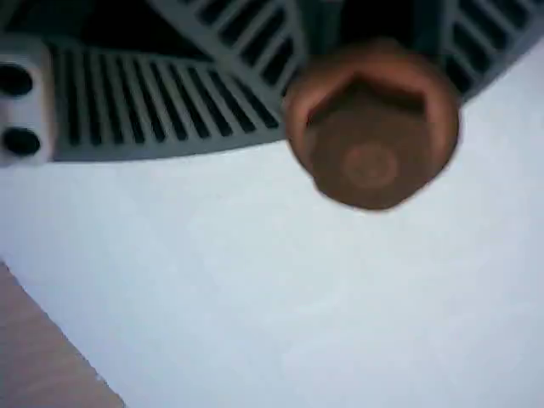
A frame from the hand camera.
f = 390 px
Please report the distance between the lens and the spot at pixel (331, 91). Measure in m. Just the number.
0.075
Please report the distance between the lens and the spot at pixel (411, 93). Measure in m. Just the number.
0.073
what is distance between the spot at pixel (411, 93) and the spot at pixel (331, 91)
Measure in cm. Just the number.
1.5
